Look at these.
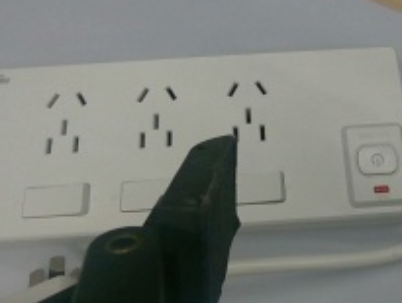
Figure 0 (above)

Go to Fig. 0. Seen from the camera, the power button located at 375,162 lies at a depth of 18.2 centimeters.
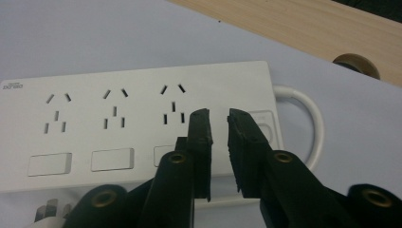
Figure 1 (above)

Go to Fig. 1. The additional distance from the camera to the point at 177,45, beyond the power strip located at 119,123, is 4.8 centimeters.
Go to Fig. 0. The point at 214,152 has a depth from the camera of 9.5 centimeters.
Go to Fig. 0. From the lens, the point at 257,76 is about 20.8 centimeters away.
